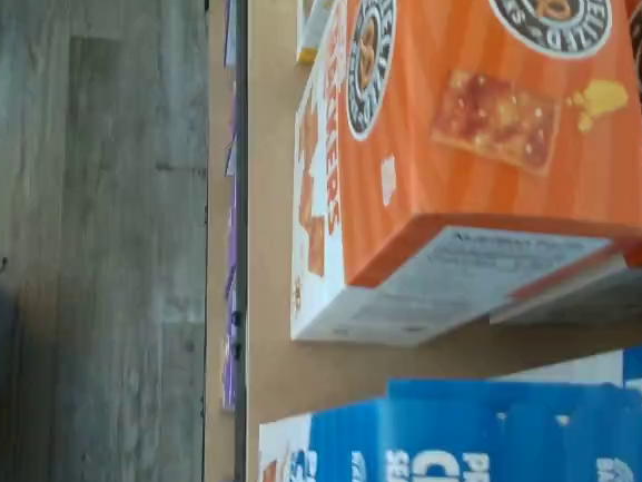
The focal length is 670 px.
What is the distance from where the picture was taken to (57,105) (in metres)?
1.134

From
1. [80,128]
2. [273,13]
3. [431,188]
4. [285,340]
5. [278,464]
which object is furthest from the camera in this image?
[80,128]

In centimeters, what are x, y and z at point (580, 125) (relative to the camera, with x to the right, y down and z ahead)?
(7.1, -3.2, 18.5)

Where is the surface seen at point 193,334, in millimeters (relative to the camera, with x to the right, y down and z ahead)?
(-202, 148, 1062)

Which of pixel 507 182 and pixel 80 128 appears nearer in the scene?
pixel 507 182

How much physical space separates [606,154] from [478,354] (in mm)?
218

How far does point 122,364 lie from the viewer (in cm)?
102.7

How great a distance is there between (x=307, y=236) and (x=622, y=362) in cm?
14.8

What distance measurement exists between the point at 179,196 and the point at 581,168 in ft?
3.274

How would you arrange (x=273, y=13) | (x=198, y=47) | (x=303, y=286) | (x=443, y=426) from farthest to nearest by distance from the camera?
(x=198, y=47) > (x=273, y=13) > (x=303, y=286) > (x=443, y=426)

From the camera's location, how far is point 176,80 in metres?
1.195

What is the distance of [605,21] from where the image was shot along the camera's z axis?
20.1cm

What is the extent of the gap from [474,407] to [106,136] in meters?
1.079

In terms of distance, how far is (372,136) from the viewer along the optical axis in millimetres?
214

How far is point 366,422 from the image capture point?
160 millimetres

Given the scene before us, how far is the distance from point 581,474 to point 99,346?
38.08 inches

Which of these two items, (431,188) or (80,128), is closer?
(431,188)

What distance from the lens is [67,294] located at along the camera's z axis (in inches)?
41.06

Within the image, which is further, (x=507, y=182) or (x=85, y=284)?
(x=85, y=284)

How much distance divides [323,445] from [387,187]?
0.080 metres

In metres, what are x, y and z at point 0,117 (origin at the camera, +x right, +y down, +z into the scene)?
(-0.515, -0.198, 1.108)

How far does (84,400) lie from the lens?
1.001 metres

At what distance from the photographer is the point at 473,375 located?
0.379 meters
